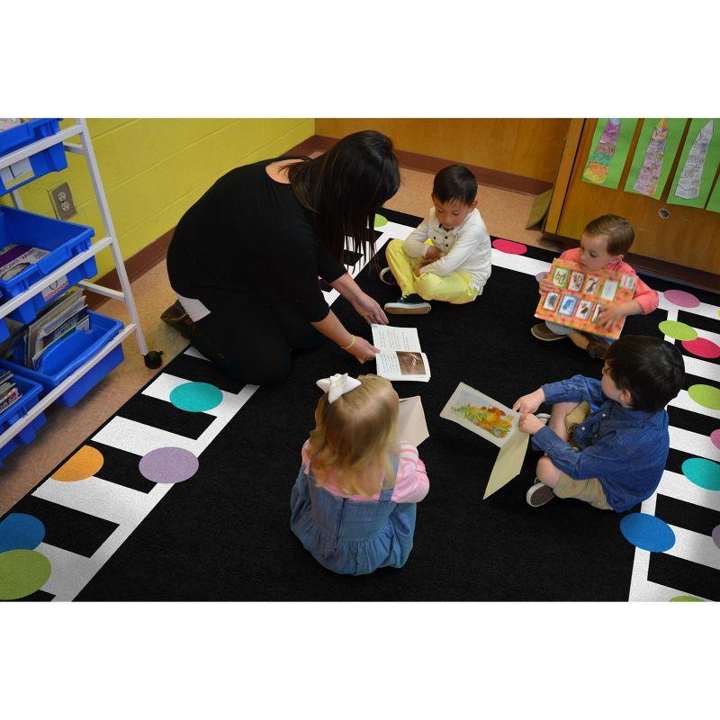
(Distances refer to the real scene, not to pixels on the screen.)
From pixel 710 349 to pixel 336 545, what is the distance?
1.94 metres

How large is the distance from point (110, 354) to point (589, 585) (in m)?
1.82

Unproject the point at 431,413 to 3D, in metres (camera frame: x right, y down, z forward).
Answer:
(0.27, 0.20, 2.46)

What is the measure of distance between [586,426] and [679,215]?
150 cm

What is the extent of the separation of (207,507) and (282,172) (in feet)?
3.69

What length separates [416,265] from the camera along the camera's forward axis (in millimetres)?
3047

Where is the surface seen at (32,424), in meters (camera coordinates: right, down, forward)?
(-1.09, 0.21, 2.20)

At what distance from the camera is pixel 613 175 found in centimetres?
305

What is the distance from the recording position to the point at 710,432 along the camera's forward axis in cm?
243

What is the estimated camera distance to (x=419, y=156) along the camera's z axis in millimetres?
4125

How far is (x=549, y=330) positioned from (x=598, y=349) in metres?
0.23

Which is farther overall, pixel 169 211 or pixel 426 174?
pixel 426 174

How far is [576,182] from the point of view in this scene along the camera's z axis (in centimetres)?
317

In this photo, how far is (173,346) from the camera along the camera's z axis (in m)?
2.70

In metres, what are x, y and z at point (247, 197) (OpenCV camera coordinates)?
(-0.37, -0.54, 2.20)

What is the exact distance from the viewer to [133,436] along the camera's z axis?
2291mm

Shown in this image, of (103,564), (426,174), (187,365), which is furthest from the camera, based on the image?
(426,174)

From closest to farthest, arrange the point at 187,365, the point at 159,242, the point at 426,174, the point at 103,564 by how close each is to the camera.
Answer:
the point at 103,564 < the point at 187,365 < the point at 159,242 < the point at 426,174

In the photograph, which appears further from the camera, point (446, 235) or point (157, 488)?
point (446, 235)

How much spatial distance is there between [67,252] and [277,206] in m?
0.69

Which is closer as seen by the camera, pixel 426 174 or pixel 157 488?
pixel 157 488

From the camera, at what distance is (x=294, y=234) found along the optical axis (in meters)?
2.12

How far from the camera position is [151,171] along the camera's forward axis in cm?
304
